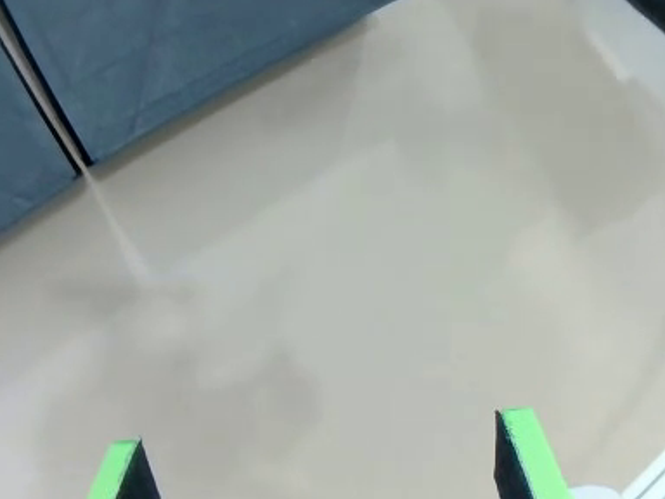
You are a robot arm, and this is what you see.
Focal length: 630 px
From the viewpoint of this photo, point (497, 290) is 16.6 inches away.
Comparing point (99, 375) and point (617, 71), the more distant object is point (617, 71).
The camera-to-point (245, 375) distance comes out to 14.7 inches.
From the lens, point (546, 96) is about 17.7 inches away.
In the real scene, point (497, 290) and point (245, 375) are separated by 7.1 inches, point to point.
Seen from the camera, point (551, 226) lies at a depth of 17.2 inches.
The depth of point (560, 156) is 17.6 inches.
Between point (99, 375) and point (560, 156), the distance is 13.9 inches.
